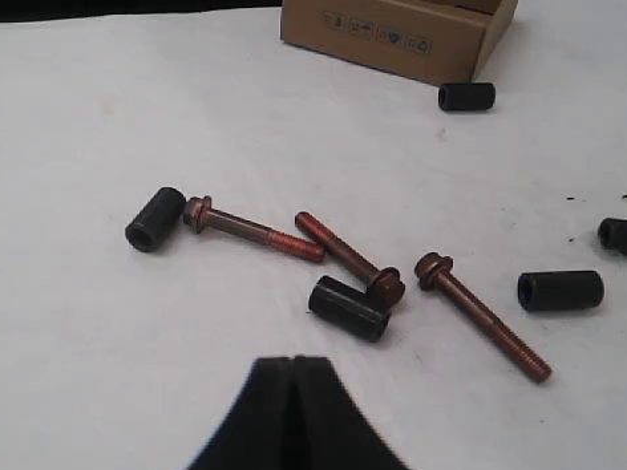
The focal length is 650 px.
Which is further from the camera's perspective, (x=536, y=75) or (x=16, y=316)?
(x=536, y=75)

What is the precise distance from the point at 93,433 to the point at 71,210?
0.15 metres

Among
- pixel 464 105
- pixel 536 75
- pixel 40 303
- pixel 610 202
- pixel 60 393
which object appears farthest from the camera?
pixel 536 75

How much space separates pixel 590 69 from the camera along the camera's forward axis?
1.869 feet

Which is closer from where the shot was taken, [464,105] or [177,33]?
[464,105]

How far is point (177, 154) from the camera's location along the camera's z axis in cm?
42.2

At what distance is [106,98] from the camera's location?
1.551 feet

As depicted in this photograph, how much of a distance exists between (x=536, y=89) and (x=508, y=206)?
172mm

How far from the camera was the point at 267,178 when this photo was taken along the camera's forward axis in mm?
410

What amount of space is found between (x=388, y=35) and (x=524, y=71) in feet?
0.41

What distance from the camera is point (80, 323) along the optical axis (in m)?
0.31

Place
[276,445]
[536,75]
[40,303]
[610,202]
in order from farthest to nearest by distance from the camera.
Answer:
1. [536,75]
2. [610,202]
3. [40,303]
4. [276,445]

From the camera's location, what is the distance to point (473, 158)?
1.461 feet

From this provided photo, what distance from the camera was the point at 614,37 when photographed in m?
0.63

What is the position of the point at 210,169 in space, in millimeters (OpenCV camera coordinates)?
(-65, -42, 413)

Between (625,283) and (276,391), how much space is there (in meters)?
0.31

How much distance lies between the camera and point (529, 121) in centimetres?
49.0

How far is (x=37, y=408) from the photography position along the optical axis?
26.9 centimetres

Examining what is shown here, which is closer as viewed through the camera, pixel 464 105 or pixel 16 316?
pixel 16 316

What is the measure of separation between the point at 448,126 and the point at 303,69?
13.3 centimetres

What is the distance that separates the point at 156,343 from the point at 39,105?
9.66 inches

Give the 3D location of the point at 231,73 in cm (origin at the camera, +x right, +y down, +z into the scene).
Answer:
(-6.5, -12.9, 51.9)

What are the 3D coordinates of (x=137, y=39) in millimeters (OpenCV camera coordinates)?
(-152, -169, 559)
